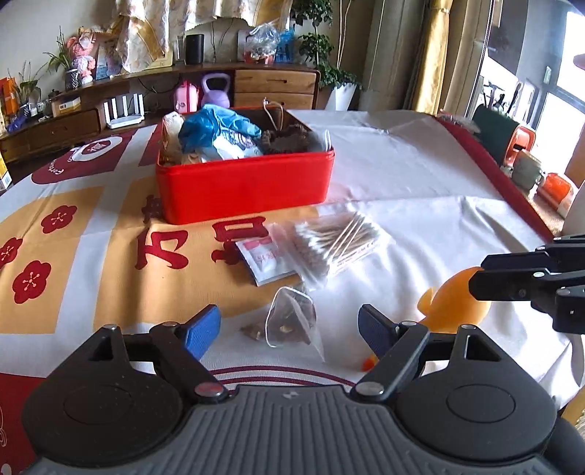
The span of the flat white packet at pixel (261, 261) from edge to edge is 3.0 cm.
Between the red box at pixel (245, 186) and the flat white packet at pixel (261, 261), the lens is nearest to the flat white packet.
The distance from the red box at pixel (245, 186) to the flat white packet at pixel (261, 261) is 7.7 cm.
